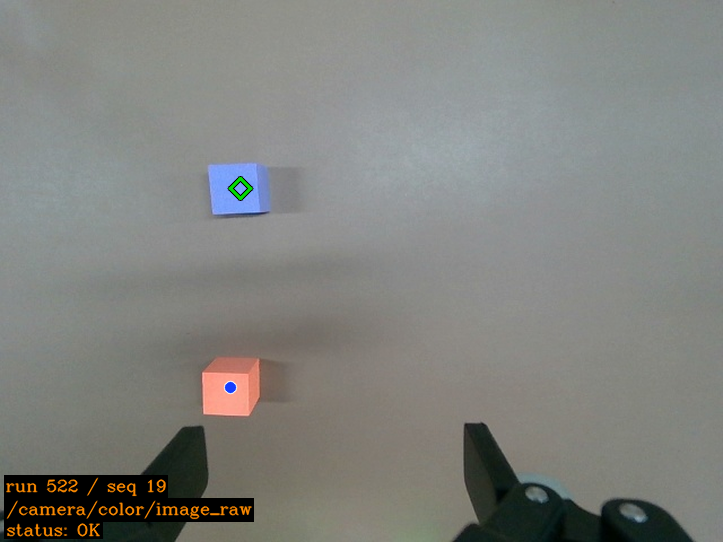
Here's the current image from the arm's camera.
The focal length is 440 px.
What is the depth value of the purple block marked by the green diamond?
530mm.
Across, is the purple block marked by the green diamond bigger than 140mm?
No.
